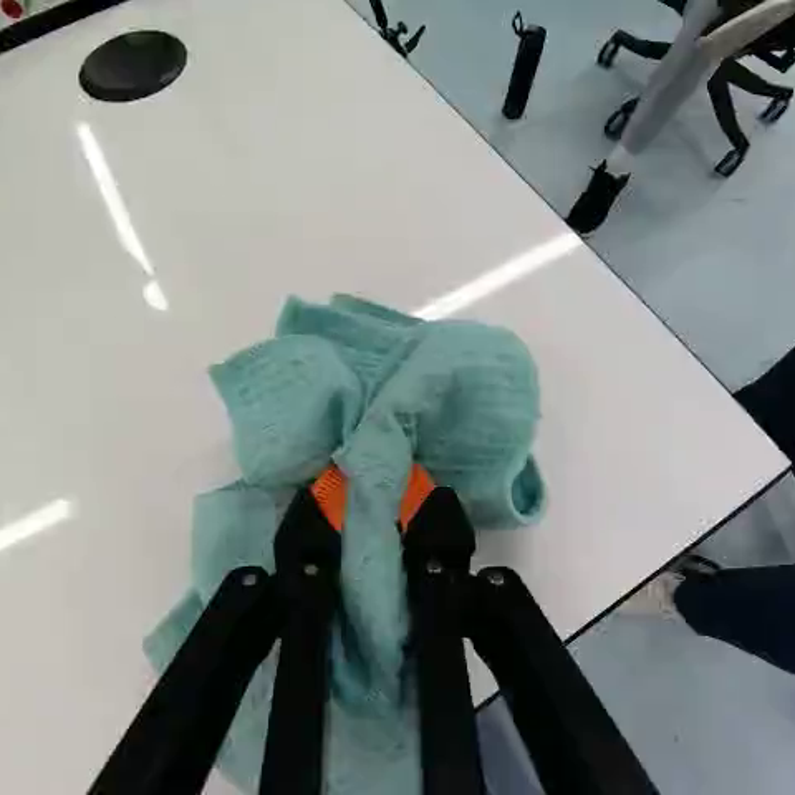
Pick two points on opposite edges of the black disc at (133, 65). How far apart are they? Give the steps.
Actual span ≈ 8.9 cm
Edges: (84, 90), (181, 42)
Span in pixels = √((181 − 84)² + (90 − 42)²) = 108 px
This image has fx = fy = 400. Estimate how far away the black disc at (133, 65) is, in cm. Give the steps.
Distance = focal length × actual span ÷ span in pixels = 400 × 8.9 ÷ 108 = 33.0 cm
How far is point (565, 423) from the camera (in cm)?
21.7
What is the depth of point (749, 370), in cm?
109.8
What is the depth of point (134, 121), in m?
0.299
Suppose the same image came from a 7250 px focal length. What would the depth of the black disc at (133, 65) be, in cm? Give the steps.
Distance = focal length × actual span ÷ span in pixels = 7250 × 8.9 ÷ 108 = 597.5 cm
